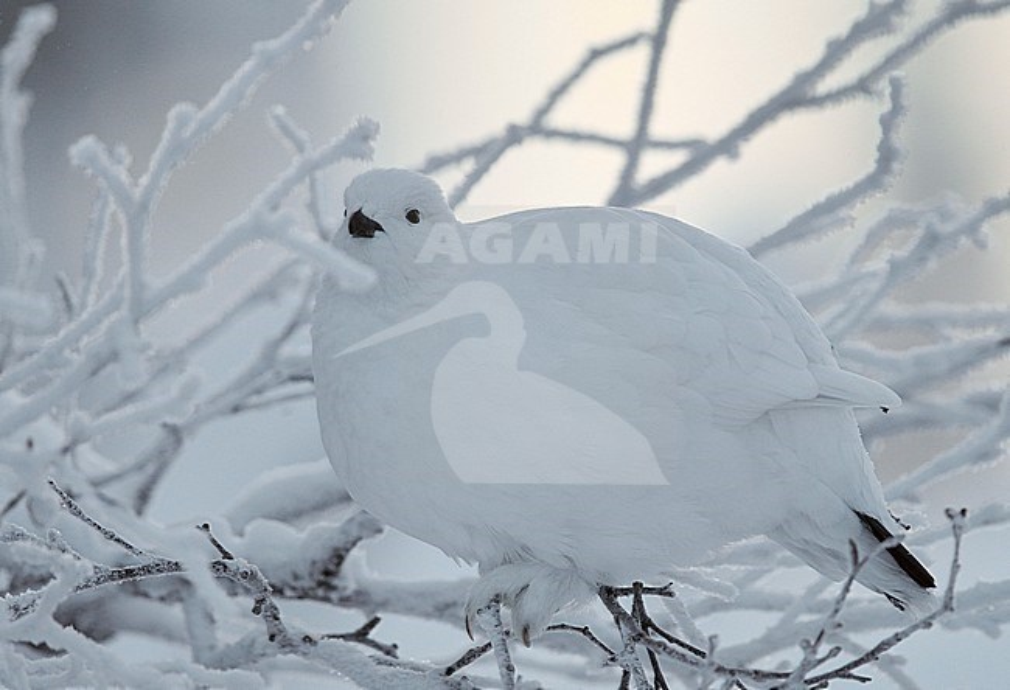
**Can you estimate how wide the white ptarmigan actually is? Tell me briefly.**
Around 20.3 cm, I'd say.

